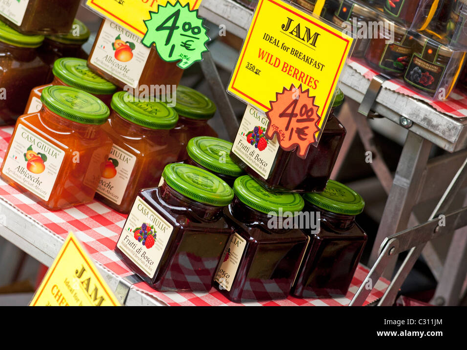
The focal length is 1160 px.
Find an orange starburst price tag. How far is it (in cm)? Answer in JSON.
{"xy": [294, 119], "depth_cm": 99.1}
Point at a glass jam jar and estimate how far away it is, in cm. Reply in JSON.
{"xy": [177, 230], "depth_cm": 96.8}
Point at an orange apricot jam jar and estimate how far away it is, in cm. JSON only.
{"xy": [60, 148], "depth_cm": 104.6}
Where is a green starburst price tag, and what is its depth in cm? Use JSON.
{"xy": [176, 34], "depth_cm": 108.3}
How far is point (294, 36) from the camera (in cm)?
99.2
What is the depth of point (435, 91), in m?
1.049
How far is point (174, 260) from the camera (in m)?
0.982
